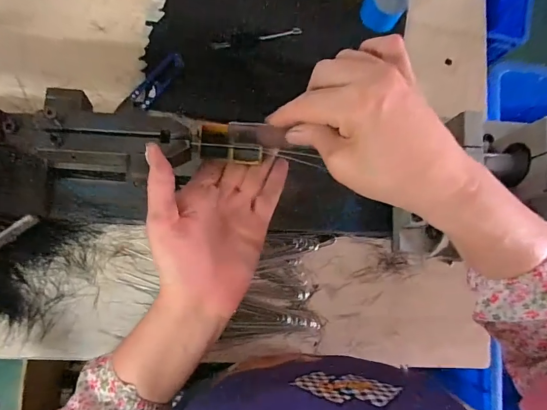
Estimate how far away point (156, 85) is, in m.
0.45
